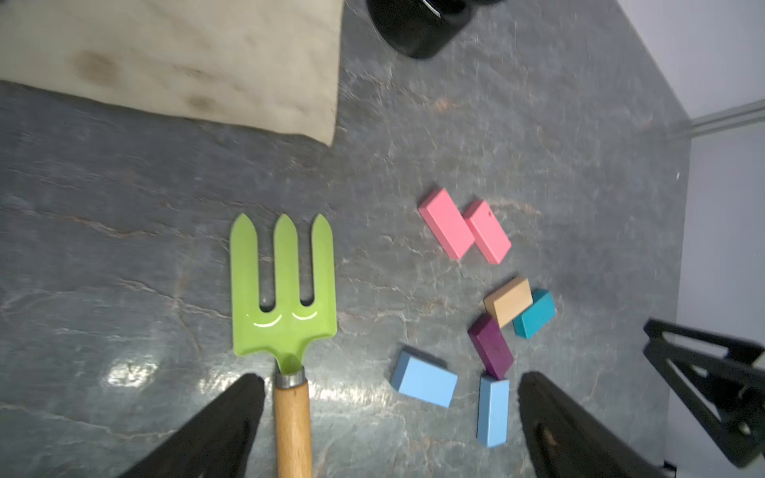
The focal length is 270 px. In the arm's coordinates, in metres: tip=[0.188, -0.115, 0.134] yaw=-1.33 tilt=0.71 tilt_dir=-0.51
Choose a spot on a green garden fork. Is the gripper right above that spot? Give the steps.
Green garden fork: pixel (280, 331)
Going straight down, the gripper lands at: (304, 313)
Error right in the image ≈ -0.016 m
Error up in the image ≈ -0.010 m
Image right, in the arm's axes = (cos(yaw), sin(yaw)) = (cos(-1.33), sin(-1.33)) = (0.238, -0.971)
Image up, in the arm's axes = (-sin(yaw), cos(yaw)) = (0.971, 0.238)
Move = error right · image right + error up · image up = -0.016 · (0.238, -0.971) + (-0.010) · (0.971, 0.238) = (-0.014, 0.013) m
Target = tip + move = (0.188, -0.115) + (-0.014, 0.013) = (0.174, -0.102) m
Distance to move = √((-0.014)² + 0.013²) = 0.019 m
Lined up (within 0.02 m)? 0.019 < 0.02, so yes
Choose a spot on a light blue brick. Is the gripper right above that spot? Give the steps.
Light blue brick: pixel (420, 379)
Going straight down, the gripper lands at: (304, 313)
Error right in the image ≈ 0.099 m
Error up in the image ≈ -0.063 m
Image right, in the arm's axes = (cos(yaw), sin(yaw)) = (cos(-1.33), sin(-1.33)) = (0.238, -0.971)
Image up, in the arm's axes = (-sin(yaw), cos(yaw)) = (0.971, 0.238)
Move = error right · image right + error up · image up = 0.099 · (0.238, -0.971) + (-0.063) · (0.971, 0.238) = (-0.038, -0.111) m
Target = tip + move = (0.188, -0.115) + (-0.038, -0.111) = (0.150, -0.226) m
Distance to move = √((-0.038)² + (-0.111)²) = 0.117 m
Lined up (within 0.02 m)? 0.117 ≥ 0.02, so no
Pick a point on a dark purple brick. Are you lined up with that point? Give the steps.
Dark purple brick: pixel (484, 332)
Going straight down, the gripper lands at: (304, 313)
Error right in the image ≈ 0.179 m
Error up in the image ≈ -0.038 m
Image right, in the arm's axes = (cos(yaw), sin(yaw)) = (cos(-1.33), sin(-1.33)) = (0.238, -0.971)
Image up, in the arm's axes = (-sin(yaw), cos(yaw)) = (0.971, 0.238)
Move = error right · image right + error up · image up = 0.179 · (0.238, -0.971) + (-0.038) · (0.971, 0.238) = (0.006, -0.183) m
Target = tip + move = (0.188, -0.115) + (0.006, -0.183) = (0.194, -0.298) m
Distance to move = √(0.006² + (-0.183)²) = 0.183 m
Lined up (within 0.02 m)? 0.183 ≥ 0.02, so no
